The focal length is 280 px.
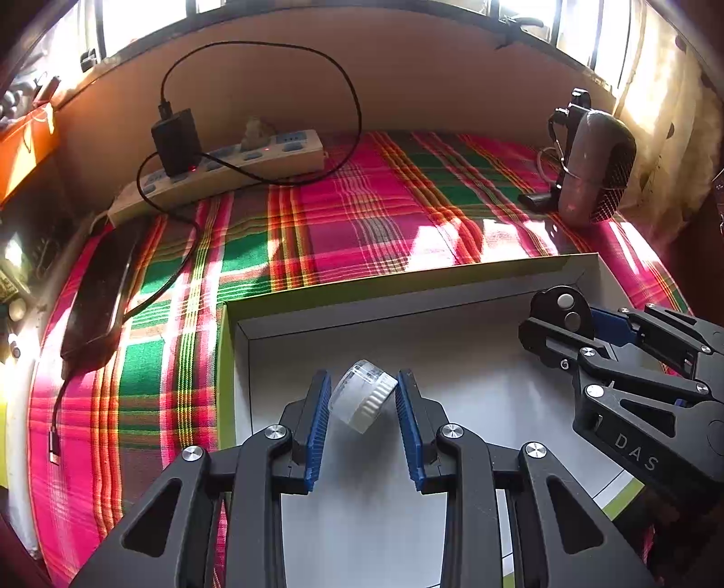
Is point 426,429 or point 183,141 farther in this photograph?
point 183,141

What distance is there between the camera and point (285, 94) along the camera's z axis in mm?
267

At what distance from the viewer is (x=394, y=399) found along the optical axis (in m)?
0.127

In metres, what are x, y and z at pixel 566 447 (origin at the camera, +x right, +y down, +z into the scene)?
(0.111, 0.076, 0.107)

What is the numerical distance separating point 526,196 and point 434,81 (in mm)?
220

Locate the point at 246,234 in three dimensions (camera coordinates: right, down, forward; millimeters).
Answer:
(-89, -56, 196)

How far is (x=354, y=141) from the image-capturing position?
30.8cm

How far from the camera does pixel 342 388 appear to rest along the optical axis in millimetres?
103

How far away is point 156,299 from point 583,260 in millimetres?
302

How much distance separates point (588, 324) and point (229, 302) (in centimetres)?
18.7

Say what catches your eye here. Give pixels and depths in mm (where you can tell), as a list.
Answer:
- plaid cloth (362, 217): 209 mm
- dark phone (102, 290)
- white ribbed lid (362, 396): 100 mm
- power strip (217, 168): 224 mm

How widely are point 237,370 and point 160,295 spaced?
10.6 centimetres

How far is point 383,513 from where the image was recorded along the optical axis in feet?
0.313

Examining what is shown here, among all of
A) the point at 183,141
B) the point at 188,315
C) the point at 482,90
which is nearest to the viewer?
the point at 188,315

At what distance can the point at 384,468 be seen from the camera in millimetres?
108

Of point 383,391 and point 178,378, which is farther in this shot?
point 178,378

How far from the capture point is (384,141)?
311 mm

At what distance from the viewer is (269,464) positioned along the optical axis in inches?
2.56
